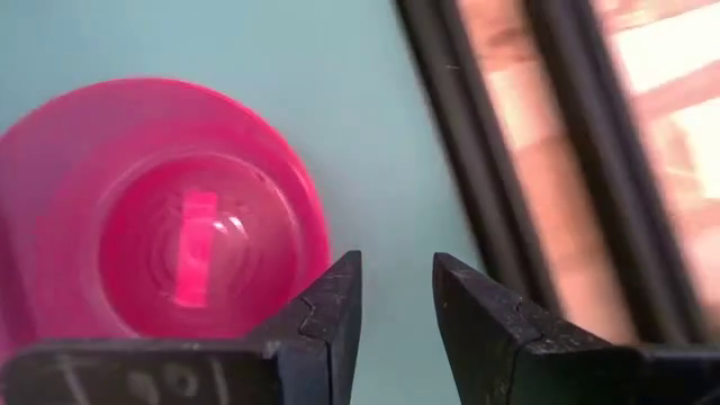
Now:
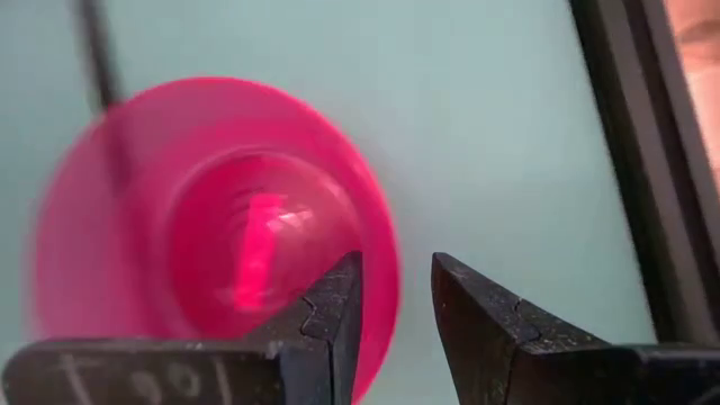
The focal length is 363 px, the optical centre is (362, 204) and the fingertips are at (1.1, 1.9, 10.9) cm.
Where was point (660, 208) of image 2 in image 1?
[484, 210]
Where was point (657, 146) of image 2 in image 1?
[472, 149]
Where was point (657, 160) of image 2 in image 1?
[474, 162]
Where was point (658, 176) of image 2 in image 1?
[477, 179]
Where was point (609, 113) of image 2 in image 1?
[440, 111]
